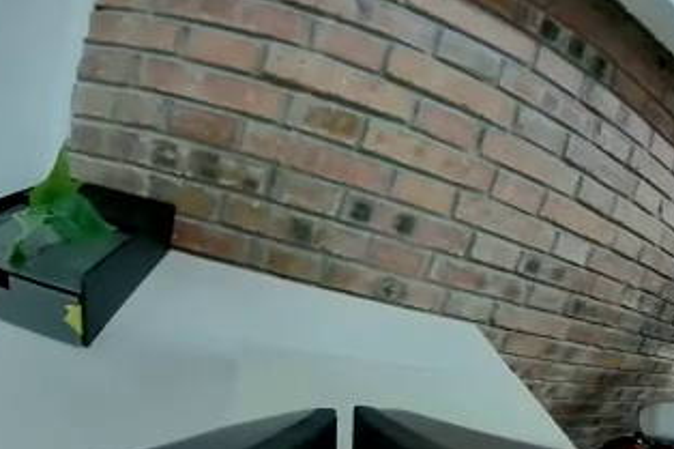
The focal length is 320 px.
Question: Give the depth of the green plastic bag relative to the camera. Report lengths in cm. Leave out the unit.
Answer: 29.9

